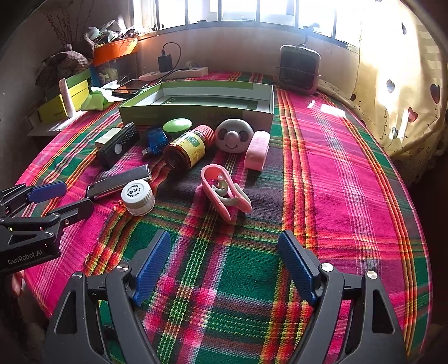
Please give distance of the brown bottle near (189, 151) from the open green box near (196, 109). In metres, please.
Approx. 0.087 metres.
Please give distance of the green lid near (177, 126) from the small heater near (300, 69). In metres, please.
Approx. 0.377 metres.
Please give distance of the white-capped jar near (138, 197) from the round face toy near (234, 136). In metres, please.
Approx. 0.113 metres.
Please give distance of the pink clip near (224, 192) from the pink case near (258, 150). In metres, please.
Approx. 0.057 metres.
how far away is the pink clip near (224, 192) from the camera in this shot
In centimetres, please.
Approx. 13.1 centimetres.
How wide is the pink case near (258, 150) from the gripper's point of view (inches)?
Approx. 0.7 inches.
